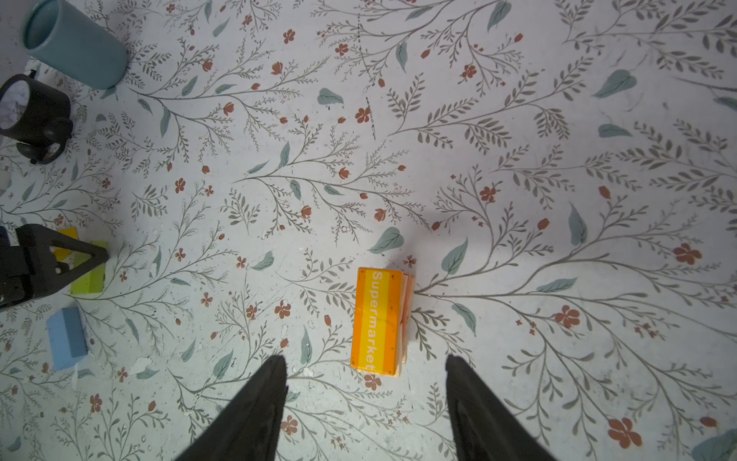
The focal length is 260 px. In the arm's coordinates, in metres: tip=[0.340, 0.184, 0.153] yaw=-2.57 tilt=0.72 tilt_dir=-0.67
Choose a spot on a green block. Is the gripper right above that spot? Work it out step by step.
Green block: pixel (90, 284)
Spot straight below the gripper: (392, 337)
Offset right in the image ≈ -0.376 m
Offset up in the image ≈ 0.029 m
Image right, in the arm's axes = (cos(yaw), sin(yaw)) = (cos(-2.57), sin(-2.57)) = (-0.841, -0.541)
Image up, in the arm's axes = (-sin(yaw), cos(yaw)) = (0.541, -0.841)
Move = offset right × image right + offset up × image up = -0.376 × (-0.841, -0.541) + 0.029 × (0.541, -0.841) = (0.332, 0.179) m
Goal = tip + move = (0.340, 0.184) + (0.332, 0.179) = (0.672, 0.363) m
Length of the move = √(0.332² + 0.179²) = 0.377 m
Lined up (within 0.02 m)? 0.377 ≥ 0.02, so no
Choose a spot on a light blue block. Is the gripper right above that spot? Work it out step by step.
Light blue block: pixel (65, 322)
Spot straight below the gripper: (392, 337)
Offset right in the image ≈ -0.402 m
Offset up in the image ≈ -0.014 m (measured in the arm's xy plane; from this camera angle, the point appears above the landing spot)
Image right, in the arm's axes = (cos(yaw), sin(yaw)) = (cos(-2.57), sin(-2.57)) = (-0.841, -0.541)
Image up, in the arm's axes = (-sin(yaw), cos(yaw)) = (0.541, -0.841)
Move = offset right × image right + offset up × image up = -0.402 × (-0.841, -0.541) + (-0.014) × (0.541, -0.841) = (0.331, 0.229) m
Goal = tip + move = (0.340, 0.184) + (0.331, 0.229) = (0.671, 0.413) m
Length of the move = √(0.331² + 0.229²) = 0.402 m
Lined up (within 0.02 m)? 0.402 ≥ 0.02, so no
